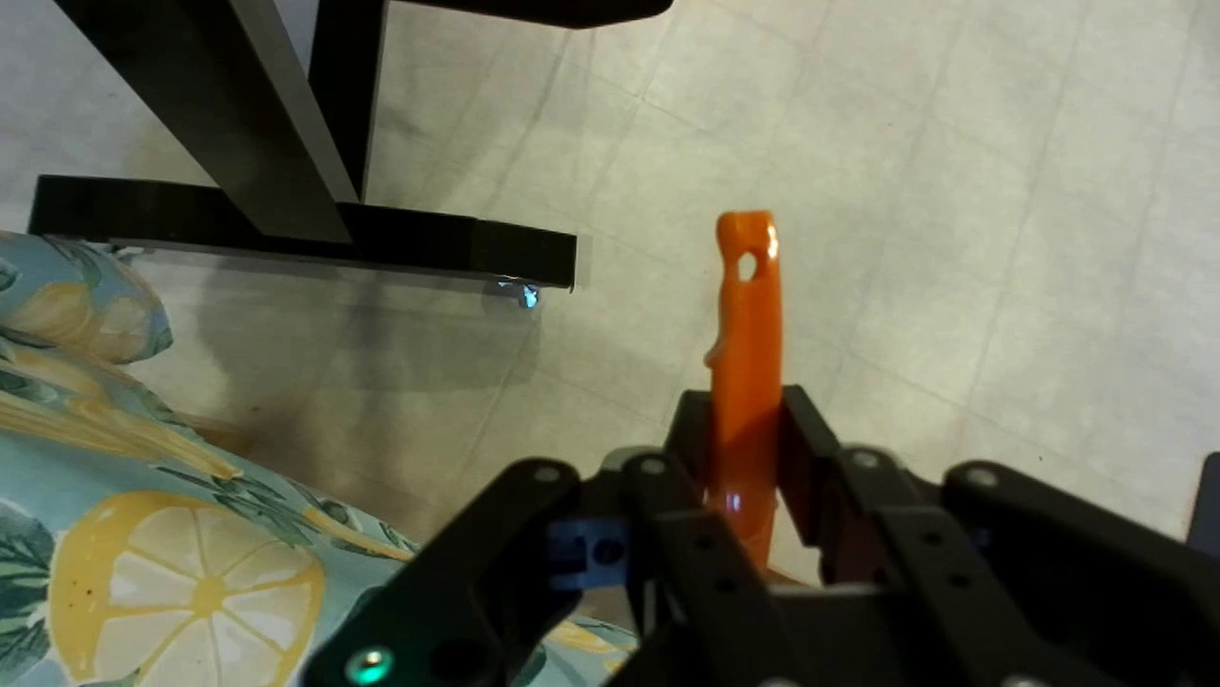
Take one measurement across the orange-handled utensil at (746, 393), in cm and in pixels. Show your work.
Physical span ≈ 1.7 cm
Edges: (711, 393), (782, 393)
Span in pixels = 782 − 711 = 71 px
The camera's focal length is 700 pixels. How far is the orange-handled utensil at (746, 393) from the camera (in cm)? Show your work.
Depth = focal length × physical span ÷ span in pixels = 700 × 1.7 ÷ 71 = 16.8 cm
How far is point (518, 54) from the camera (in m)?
1.107
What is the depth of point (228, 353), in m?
0.927
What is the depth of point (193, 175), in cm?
94.8
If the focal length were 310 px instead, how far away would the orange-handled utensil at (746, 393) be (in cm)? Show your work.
Depth = focal length × physical span ÷ span in pixels = 310 × 1.7 ÷ 71 = 7.4 cm
